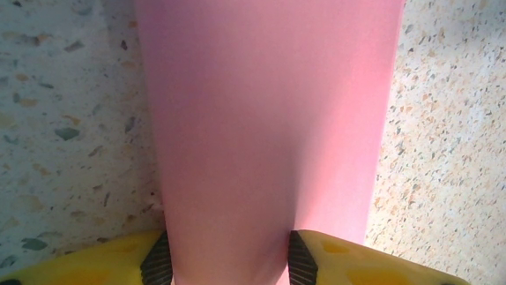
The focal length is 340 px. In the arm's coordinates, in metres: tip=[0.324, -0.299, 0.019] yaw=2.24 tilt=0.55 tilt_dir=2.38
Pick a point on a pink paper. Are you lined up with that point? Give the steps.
Pink paper: at (270, 9)
Where the gripper would land: (228, 245)
Offset right in the image ≈ 0.011 m
Offset up in the image ≈ 0.060 m
Image right, in the arm's axes = (cos(yaw), sin(yaw)) = (cos(2.24), sin(2.24)) = (-0.620, 0.784)
Image up, in the arm's axes = (-sin(yaw), cos(yaw)) = (-0.784, -0.620)
Move = offset right * image right + offset up * image up = 0.011 * (-0.620, 0.784) + 0.060 * (-0.784, -0.620) = (-0.054, -0.029) m
Goal = tip + move = (0.324, -0.299) + (-0.054, -0.029) = (0.270, -0.328) m
Distance to move = sqrt((-0.054)^2 + (-0.029)^2) = 0.061 m
Lined up (within 0.02 m)? 0.061 >= 0.02, so no
